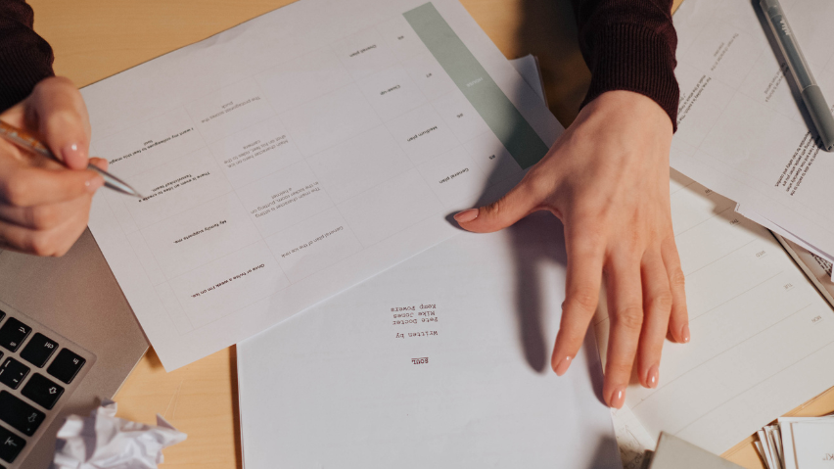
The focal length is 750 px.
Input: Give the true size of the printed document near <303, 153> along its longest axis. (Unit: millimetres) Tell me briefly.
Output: About 301 millimetres.
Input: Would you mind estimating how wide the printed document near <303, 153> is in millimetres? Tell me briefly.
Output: Looks like 190 millimetres.
